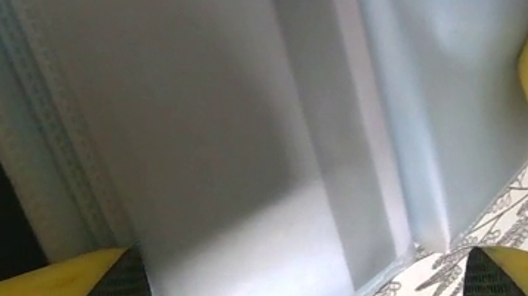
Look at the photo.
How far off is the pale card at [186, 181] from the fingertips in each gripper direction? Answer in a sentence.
In gripper coordinates, the offset from the fingertips to the pale card at [186, 181] is 2.0 centimeters left, 1.2 centimeters up and 0.8 centimeters forward.
